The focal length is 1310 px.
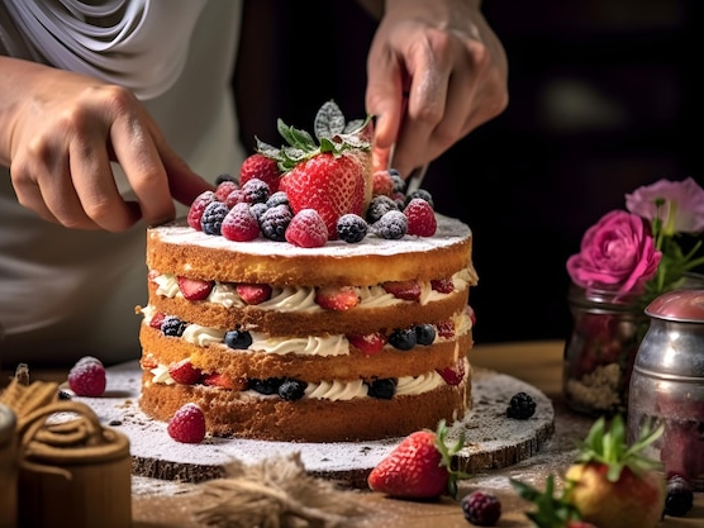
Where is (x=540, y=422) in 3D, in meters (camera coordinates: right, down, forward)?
(0.35, 0.30, 2.47)

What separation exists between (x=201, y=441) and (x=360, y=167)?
0.57 meters

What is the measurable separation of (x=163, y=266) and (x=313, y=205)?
11.9 inches

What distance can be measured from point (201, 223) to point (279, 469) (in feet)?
2.19

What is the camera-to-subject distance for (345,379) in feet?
7.65

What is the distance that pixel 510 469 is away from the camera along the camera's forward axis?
228cm

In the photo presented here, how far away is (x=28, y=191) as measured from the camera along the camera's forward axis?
246cm

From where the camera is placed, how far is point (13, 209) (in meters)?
2.94

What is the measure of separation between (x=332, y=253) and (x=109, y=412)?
0.57 metres

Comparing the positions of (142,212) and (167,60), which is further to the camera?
(167,60)

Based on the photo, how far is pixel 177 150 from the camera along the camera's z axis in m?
3.13

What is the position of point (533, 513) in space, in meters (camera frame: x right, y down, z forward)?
(0.25, 0.34, 1.80)

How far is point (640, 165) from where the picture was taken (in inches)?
190

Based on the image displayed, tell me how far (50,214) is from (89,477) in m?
0.86

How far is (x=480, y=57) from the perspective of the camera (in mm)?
2901

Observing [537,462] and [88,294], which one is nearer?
[537,462]

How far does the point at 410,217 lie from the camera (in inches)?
97.4

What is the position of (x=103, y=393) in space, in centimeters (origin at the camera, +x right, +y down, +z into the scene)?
(-50, 26, 260)

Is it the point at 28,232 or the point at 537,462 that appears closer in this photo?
the point at 537,462

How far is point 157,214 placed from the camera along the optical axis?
8.13ft

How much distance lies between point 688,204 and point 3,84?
4.46ft
